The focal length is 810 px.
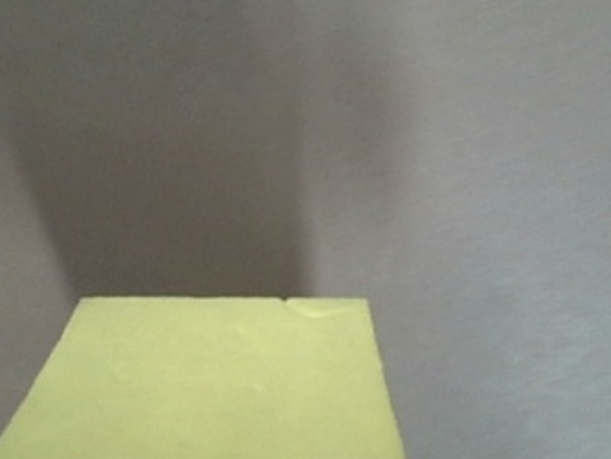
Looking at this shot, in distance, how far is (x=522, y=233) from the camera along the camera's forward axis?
0.212 m

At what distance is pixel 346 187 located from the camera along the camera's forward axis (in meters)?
0.211

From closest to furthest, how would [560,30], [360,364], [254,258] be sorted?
1. [360,364]
2. [560,30]
3. [254,258]

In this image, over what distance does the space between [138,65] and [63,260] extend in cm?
5.9

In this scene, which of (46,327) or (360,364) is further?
(46,327)

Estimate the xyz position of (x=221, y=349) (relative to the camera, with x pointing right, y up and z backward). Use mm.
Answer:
(-15, -22, -146)

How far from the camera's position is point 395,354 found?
0.732ft

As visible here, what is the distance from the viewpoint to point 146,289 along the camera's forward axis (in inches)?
8.79

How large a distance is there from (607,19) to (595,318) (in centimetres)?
7.7

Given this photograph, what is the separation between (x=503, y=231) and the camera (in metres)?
0.212

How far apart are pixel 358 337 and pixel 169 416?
43 millimetres

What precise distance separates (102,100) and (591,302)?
13.9 centimetres

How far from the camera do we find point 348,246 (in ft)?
0.708

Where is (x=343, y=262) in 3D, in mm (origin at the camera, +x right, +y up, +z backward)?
(10, -9, -217)

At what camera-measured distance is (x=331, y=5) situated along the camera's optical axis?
0.652 ft

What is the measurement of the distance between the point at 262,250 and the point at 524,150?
2.86 inches

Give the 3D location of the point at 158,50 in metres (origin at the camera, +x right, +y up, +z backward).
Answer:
(-0.038, 0.046, -0.205)

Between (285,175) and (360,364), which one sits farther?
(285,175)

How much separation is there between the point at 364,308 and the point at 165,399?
52 mm

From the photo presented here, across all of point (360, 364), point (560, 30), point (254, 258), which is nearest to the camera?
point (360, 364)

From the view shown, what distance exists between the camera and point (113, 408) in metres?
0.126

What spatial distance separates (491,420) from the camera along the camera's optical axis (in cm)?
22.7

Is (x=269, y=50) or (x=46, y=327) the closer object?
(x=269, y=50)
